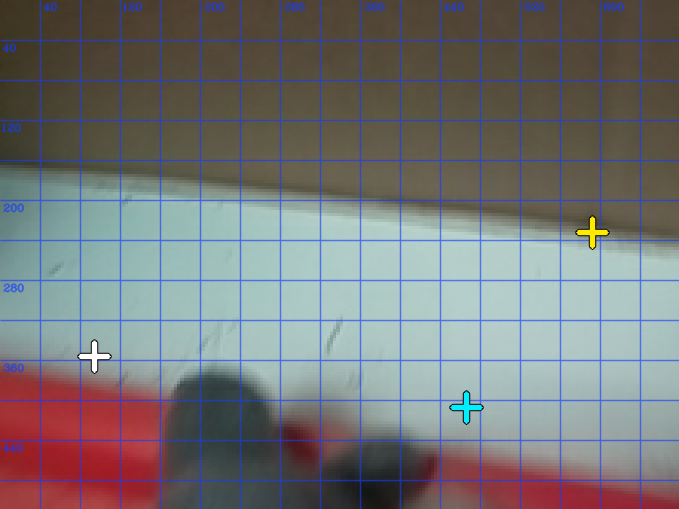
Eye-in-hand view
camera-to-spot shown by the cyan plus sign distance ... 15.5 cm
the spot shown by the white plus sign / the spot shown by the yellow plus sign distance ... 10.2 cm
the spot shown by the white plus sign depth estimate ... 17.6 cm
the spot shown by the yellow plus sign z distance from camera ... 15.7 cm
